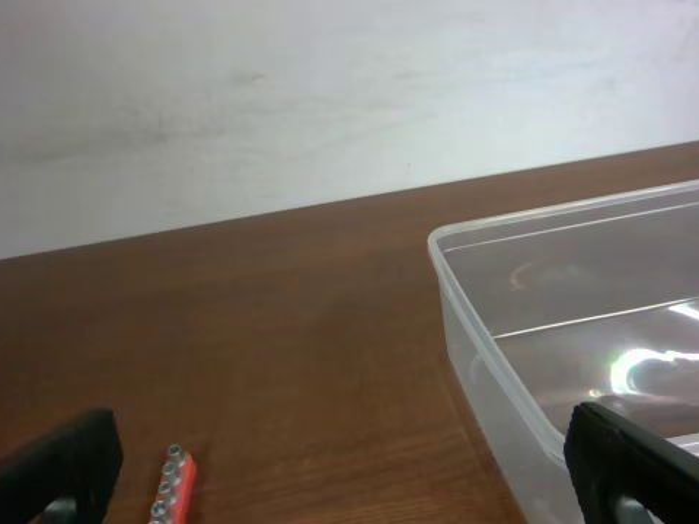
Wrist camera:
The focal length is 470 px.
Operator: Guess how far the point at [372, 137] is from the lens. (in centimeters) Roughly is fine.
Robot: 60 centimeters from the camera.
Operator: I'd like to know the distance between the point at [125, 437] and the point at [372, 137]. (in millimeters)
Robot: My estimate is 433 millimeters.
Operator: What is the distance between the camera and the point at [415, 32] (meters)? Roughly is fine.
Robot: 0.55 meters or so.
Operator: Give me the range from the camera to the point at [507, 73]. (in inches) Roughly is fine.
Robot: It's about 23 inches away.
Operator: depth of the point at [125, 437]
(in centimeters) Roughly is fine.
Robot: Looks like 32 centimeters.
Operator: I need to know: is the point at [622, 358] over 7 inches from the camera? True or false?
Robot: True
